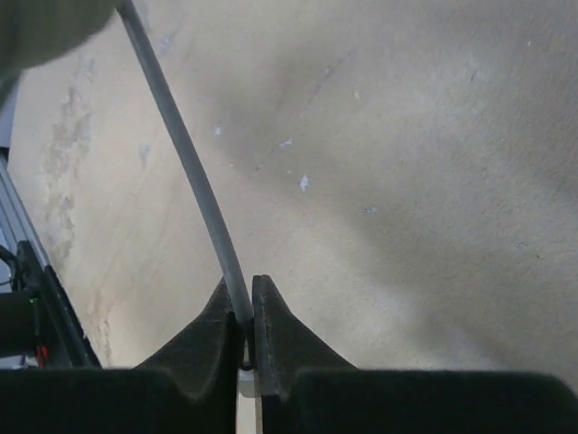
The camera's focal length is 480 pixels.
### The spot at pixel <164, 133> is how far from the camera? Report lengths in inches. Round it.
I'd estimate 12 inches.

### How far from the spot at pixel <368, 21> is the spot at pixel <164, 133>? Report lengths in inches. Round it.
My estimate is 6 inches.

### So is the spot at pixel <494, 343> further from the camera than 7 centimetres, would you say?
Yes.

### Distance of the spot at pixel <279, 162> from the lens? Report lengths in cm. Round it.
Depth: 22 centimetres.

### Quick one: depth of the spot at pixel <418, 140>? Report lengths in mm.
172 millimetres or so.

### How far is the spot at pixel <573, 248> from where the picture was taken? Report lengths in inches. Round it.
The spot at pixel <573, 248> sits about 5 inches away.

